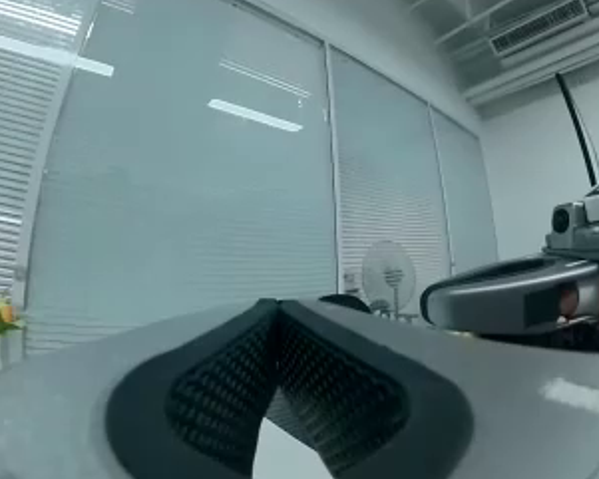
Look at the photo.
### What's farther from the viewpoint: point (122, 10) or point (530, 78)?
point (530, 78)

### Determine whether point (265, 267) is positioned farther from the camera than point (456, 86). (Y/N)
N

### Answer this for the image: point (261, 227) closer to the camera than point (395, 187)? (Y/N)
Y

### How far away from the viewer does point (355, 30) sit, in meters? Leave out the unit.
1.53

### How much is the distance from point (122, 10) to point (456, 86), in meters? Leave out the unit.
2.90

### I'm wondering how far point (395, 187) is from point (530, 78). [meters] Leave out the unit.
1.99

